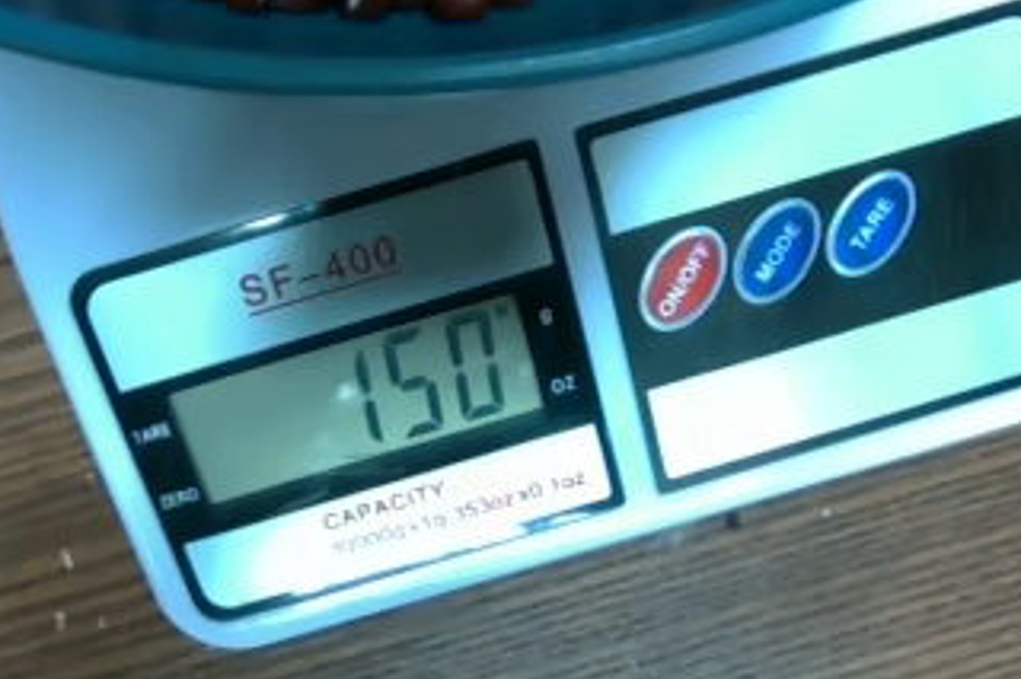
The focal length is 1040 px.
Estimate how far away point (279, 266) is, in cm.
14.6
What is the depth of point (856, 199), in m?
0.15
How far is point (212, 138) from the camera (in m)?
0.14
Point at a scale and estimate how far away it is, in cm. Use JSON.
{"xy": [470, 329], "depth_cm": 15.1}
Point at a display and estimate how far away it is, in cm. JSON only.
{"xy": [422, 380], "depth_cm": 15.3}
